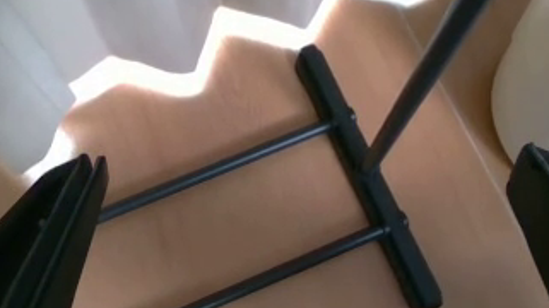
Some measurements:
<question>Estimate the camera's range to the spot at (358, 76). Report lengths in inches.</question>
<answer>About 32.8 in</answer>
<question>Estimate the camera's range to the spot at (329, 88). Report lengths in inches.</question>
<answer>About 31.3 in</answer>
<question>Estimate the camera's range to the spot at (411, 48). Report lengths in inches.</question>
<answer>About 33.6 in</answer>
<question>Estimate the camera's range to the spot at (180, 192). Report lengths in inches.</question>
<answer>About 29.8 in</answer>
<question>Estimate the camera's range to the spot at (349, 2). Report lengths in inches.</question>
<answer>About 34.6 in</answer>
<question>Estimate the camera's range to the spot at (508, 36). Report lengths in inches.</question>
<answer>About 33.8 in</answer>
